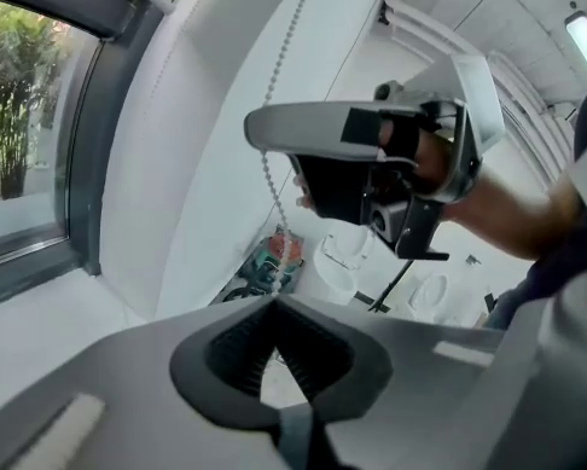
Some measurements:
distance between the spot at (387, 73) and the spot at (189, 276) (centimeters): 216
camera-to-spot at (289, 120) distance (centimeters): 8
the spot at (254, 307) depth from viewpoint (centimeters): 9
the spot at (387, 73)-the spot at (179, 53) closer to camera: spot at (179, 53)
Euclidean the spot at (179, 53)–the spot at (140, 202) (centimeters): 26
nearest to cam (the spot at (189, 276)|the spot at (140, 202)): spot at (140, 202)
